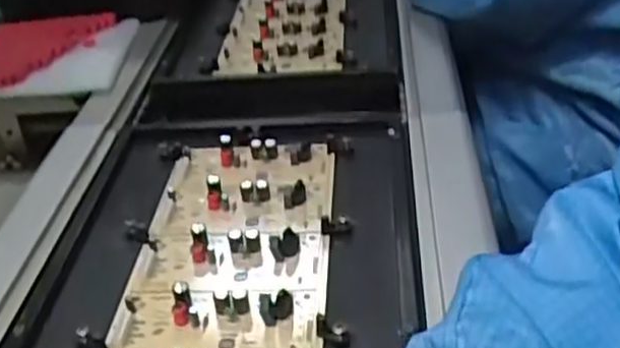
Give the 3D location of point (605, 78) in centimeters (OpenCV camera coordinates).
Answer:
(33.5, -10.8, 85.3)

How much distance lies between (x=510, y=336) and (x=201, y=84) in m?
0.466

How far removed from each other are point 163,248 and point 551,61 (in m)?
0.555

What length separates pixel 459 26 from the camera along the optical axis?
31.26 inches

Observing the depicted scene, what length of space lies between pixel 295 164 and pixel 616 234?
264 millimetres

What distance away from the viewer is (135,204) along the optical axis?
518 millimetres

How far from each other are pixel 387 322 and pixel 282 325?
0.060 metres

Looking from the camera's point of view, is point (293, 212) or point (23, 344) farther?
point (293, 212)

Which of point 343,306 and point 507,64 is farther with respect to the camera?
point 507,64

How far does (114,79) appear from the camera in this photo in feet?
2.246

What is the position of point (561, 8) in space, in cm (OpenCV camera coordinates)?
(27.9, -18.3, 83.1)

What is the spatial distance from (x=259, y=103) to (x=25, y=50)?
230 mm

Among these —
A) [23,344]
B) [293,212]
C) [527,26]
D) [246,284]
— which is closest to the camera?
[23,344]

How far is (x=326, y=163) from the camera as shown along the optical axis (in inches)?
22.10

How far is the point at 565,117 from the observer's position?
871 millimetres

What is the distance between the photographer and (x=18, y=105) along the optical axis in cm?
69.0

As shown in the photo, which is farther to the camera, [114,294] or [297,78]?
[297,78]

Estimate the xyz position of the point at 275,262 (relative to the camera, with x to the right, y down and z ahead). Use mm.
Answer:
(-21, 55, 471)

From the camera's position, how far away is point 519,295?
0.311 metres

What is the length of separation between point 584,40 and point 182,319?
0.612 metres

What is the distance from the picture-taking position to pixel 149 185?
0.543 metres

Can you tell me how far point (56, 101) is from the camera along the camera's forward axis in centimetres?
66.7

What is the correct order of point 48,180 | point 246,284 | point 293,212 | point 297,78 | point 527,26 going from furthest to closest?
point 527,26, point 297,78, point 48,180, point 293,212, point 246,284
